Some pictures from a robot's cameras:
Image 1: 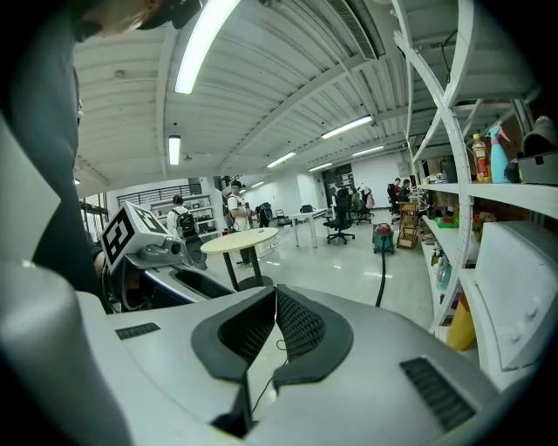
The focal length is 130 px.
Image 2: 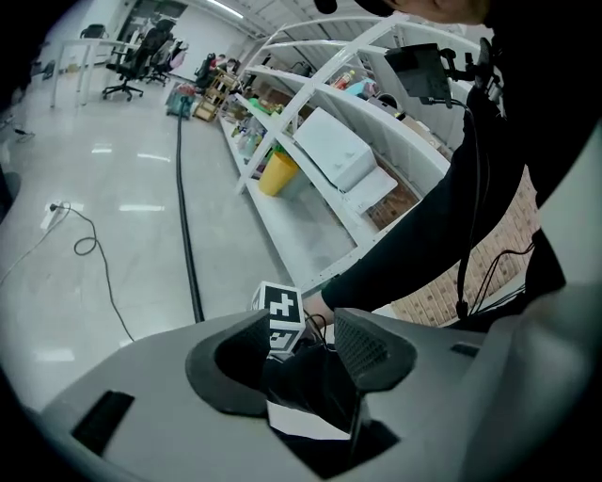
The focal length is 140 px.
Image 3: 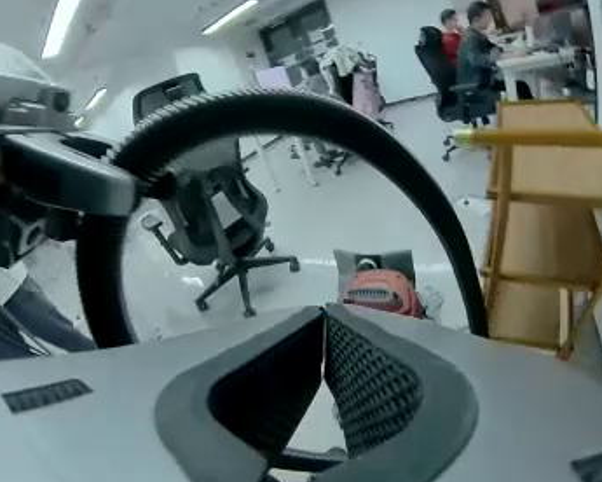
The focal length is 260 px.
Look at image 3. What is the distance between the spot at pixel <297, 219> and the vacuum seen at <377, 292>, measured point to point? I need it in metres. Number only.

1.55

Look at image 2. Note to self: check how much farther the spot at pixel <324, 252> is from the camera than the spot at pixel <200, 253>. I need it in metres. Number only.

0.48

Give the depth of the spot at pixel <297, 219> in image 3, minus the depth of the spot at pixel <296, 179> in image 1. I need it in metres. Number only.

-3.13

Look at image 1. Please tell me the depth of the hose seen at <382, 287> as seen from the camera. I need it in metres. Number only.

1.14

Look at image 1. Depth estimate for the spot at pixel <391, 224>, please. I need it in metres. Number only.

3.11

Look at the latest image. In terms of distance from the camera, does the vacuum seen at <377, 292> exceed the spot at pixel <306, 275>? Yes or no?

No

